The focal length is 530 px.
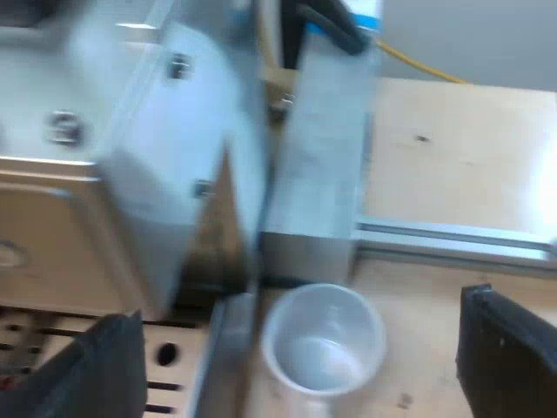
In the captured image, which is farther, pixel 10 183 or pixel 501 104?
pixel 501 104

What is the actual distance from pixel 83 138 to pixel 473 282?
40.4cm

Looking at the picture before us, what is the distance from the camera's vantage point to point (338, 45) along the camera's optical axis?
1.878 ft

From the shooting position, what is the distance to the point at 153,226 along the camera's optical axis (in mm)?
221

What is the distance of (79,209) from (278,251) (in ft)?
0.89

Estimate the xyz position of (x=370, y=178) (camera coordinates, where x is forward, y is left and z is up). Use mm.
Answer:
(570, -90, 43)

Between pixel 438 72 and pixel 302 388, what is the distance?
886mm

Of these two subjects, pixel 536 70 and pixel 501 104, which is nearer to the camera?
pixel 501 104

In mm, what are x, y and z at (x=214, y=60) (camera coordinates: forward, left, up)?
(274, 37, 81)

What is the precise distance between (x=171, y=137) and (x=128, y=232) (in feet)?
0.16

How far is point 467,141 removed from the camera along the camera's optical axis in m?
0.60

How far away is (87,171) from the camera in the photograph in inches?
6.85

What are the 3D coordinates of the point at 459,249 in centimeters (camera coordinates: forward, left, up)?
(47.9, -15.6, -2.8)

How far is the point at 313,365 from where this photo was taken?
42.3 centimetres

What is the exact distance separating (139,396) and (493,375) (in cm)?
6.6

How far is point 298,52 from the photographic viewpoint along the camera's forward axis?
2.029 feet

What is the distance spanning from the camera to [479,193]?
556 mm

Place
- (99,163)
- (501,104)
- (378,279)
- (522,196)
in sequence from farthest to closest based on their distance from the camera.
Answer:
(501,104)
(522,196)
(378,279)
(99,163)

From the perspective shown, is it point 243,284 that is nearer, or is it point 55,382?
point 55,382

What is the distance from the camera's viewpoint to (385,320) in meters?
0.47

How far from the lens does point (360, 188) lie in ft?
1.54

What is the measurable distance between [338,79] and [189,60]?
329 mm

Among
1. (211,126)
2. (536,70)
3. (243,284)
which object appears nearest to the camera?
(211,126)
